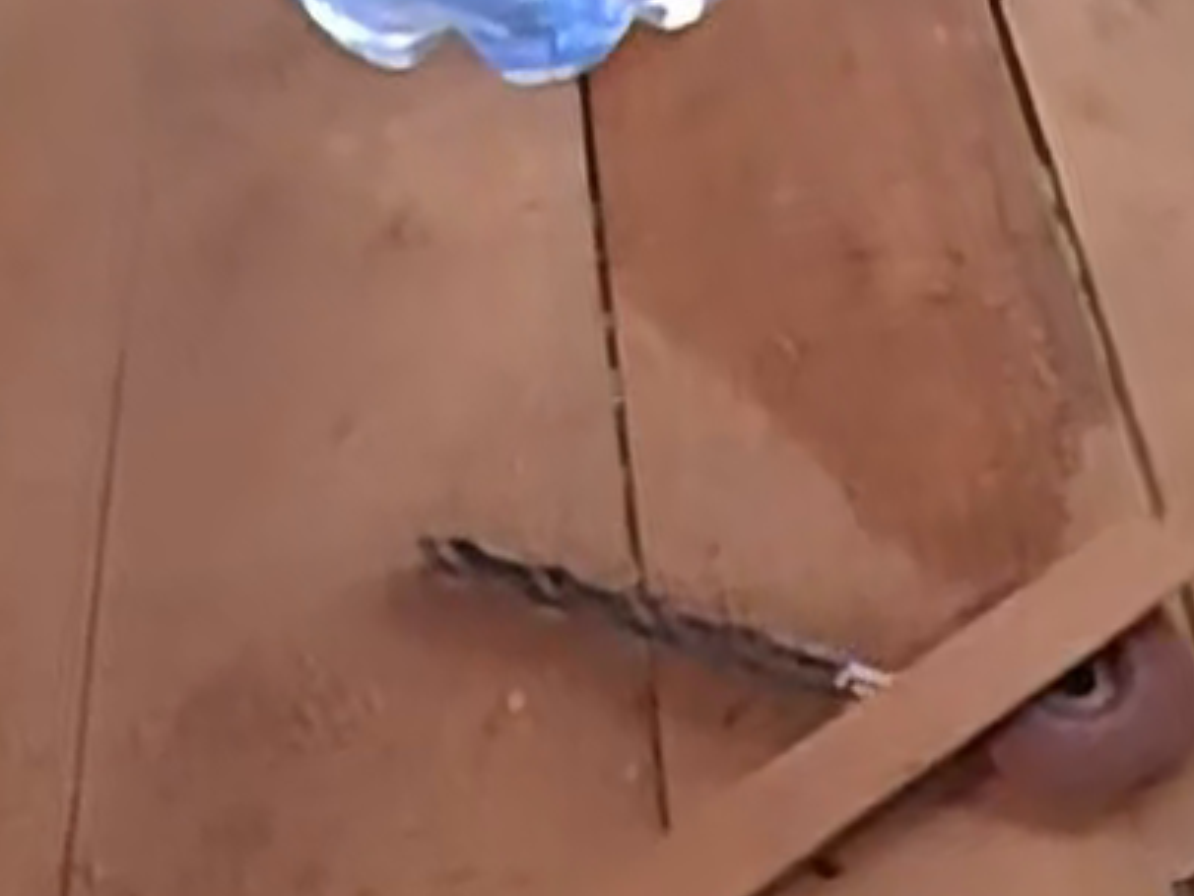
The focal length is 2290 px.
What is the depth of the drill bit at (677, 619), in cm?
79.6
